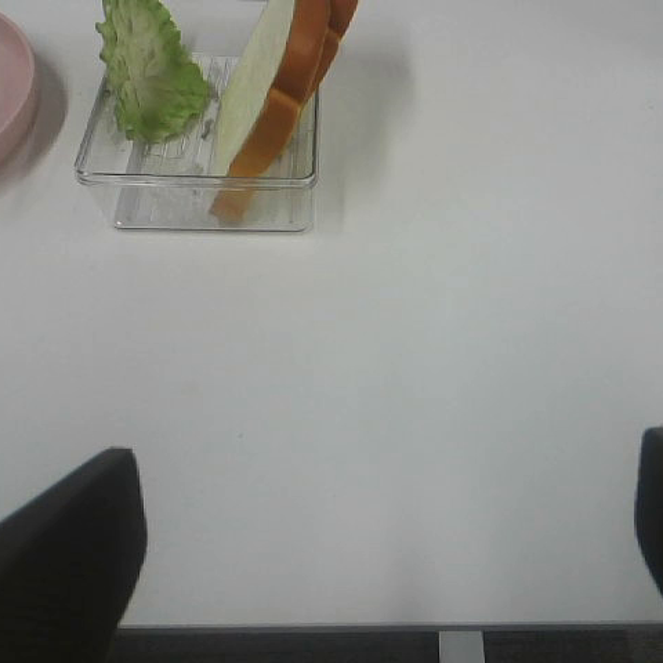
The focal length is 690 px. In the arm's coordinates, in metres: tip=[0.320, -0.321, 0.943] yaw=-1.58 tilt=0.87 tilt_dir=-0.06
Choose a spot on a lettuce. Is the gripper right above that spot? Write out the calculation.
Lettuce: pixel (149, 71)
Going straight down, the gripper lands at: (340, 611)
Error right in the image ≈ -0.129 m
Error up in the image ≈ 0.324 m
Image right, in the arm's axes = (cos(yaw), sin(yaw)) = (cos(-1.58), sin(-1.58)) = (-0.009, -1.000)
Image up, in the arm's axes = (-sin(yaw), cos(yaw)) = (1.000, -0.009)
Move = error right * image right + error up * image up = -0.129 * (-0.009, -1.000) + 0.324 * (1.000, -0.009) = (0.325, 0.126) m
New position = tip + move = (0.320, -0.321) + (0.325, 0.126) = (0.645, -0.195) m
Distance to move = sqrt(0.325^2 + 0.126^2) = 0.349 m
Lined up (within 0.02 m)? 0.349 >= 0.02, so no
